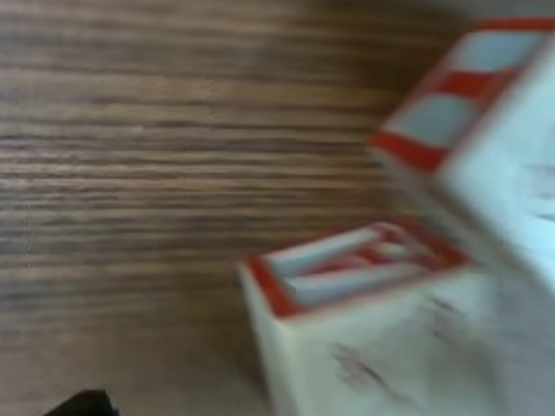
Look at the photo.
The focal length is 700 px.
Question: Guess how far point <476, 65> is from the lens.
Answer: 10.7 cm

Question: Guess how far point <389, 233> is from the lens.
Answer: 11.9 cm

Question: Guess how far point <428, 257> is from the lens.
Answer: 10.6 cm

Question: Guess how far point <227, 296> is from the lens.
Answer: 12.3 cm

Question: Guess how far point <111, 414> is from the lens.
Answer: 9.9 cm

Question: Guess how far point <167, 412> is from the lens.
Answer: 12.5 cm

